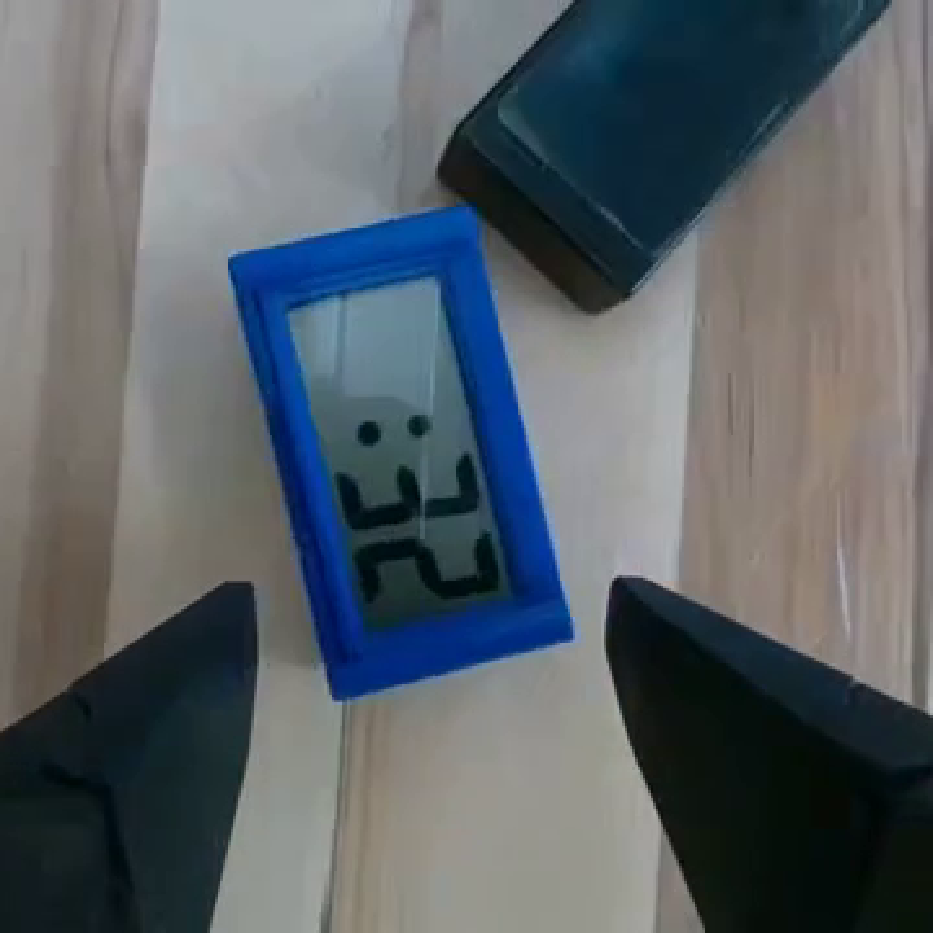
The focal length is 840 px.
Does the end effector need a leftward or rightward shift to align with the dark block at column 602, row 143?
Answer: right
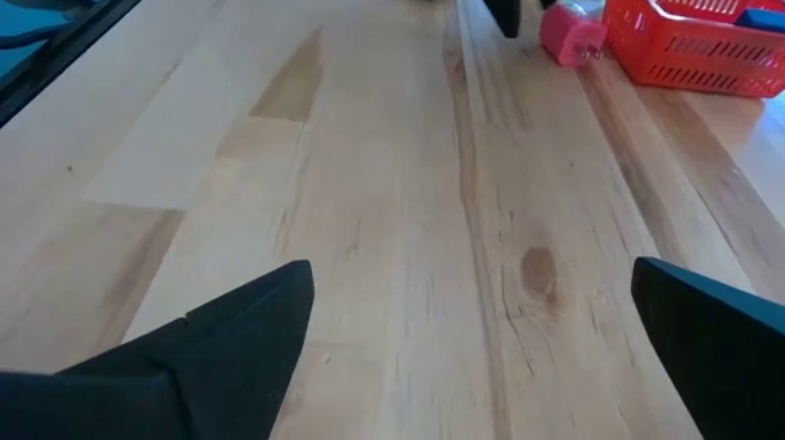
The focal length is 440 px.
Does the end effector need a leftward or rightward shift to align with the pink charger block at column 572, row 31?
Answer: right
